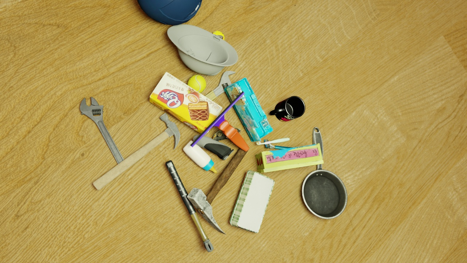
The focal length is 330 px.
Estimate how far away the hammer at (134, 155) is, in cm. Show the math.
Opposite edges: (97, 189), (169, 119)
Real size parallel to the image plane ≈ 33.5 cm
Apparent size = √((169 - 97)² + (189 - 119)²) = 100 px
Distance = focal length × real size / apparent size = 330 × 33.5 / 100 = 110.5 cm
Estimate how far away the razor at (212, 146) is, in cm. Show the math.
Opposite edges: (195, 135), (229, 155)
Real size parallel to the image plane ≈ 13.9 cm
Apparent size = √((229 - 195)² + (155 - 135)²) = 39 px
Distance = focal length × real size / apparent size = 330 × 13.9 / 39 = 117.6 cm
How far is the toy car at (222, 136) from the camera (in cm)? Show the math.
Opposite edges: (212, 137), (240, 130)
Real size parallel to the image plane ≈ 10.7 cm
Apparent size = √((240 - 212)² + (137 - 130)²) = 29 px
Distance = focal length × real size / apparent size = 330 × 10.7 / 29 = 121.8 cm
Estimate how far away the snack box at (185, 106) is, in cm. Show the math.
Opposite edges: (156, 85), (212, 121)
Real size parallel to the image plane ≈ 23.1 cm
Apparent size = √((212 - 156)² + (121 - 85)²) = 67 px
Distance = focal length × real size / apparent size = 330 × 23.1 / 67 = 113.8 cm
